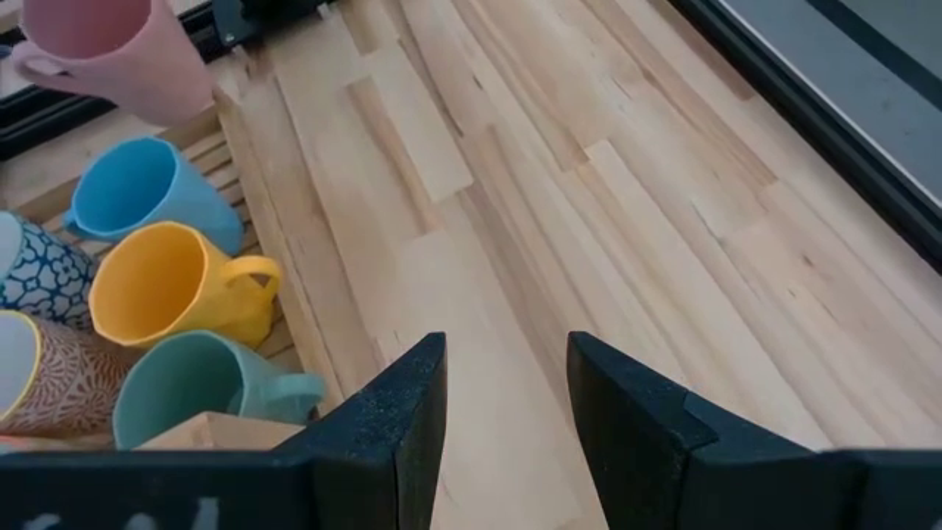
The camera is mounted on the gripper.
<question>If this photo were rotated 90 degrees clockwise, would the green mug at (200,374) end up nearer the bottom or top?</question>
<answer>Top</answer>
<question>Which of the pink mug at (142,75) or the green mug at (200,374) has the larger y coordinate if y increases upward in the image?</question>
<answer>The pink mug</answer>
